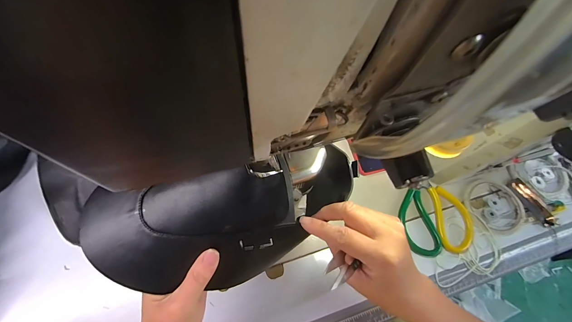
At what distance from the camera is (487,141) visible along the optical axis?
1.092 ft

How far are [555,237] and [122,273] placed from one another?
59.4 cm

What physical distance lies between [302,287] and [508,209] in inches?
14.12

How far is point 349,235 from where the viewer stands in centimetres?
23.2

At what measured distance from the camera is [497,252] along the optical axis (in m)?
0.416

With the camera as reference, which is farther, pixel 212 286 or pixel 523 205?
pixel 523 205

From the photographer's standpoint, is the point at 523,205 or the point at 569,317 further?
the point at 569,317

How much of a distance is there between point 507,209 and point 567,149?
237mm

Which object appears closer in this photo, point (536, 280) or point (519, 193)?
point (519, 193)

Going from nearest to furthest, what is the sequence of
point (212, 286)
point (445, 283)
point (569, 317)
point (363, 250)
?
point (363, 250) → point (212, 286) → point (445, 283) → point (569, 317)

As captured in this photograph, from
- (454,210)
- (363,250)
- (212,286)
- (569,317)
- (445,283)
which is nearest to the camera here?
(363,250)

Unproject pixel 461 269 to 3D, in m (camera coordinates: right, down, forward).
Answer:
(0.261, 0.161, 0.411)

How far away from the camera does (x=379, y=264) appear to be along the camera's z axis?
0.727 feet

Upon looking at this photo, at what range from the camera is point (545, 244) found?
430 mm

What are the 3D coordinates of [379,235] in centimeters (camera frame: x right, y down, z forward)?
(7.9, 6.3, 23.3)

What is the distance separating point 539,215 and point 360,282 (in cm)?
39.2

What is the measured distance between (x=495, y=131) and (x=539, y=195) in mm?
241

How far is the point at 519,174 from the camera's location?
1.564 feet

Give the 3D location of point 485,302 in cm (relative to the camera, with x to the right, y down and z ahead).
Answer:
(77.6, 55.1, 107.3)

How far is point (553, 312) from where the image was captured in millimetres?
1086

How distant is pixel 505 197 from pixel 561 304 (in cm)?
110.3

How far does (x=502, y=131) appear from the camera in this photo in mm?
310

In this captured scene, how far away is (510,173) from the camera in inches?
18.95
